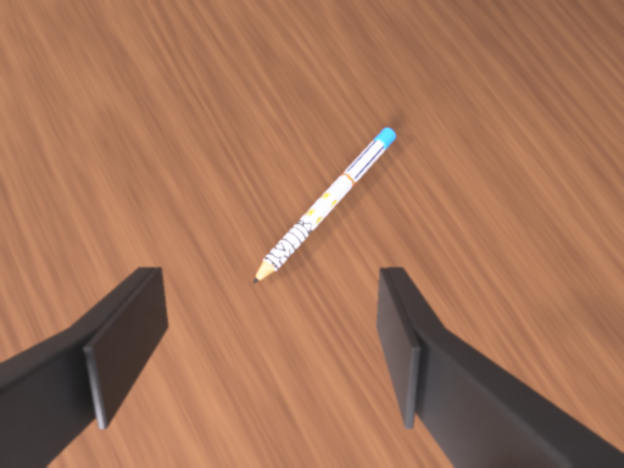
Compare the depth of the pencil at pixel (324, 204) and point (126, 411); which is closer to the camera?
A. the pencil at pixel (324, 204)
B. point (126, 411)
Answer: B.
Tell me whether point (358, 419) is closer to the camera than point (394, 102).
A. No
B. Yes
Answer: B.
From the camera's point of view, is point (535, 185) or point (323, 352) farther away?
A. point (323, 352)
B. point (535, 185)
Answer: B.
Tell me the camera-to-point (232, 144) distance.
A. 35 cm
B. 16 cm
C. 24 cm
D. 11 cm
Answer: C.
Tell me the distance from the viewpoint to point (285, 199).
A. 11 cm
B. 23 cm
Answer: B.
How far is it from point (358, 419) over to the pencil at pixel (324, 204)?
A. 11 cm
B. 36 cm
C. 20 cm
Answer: A.
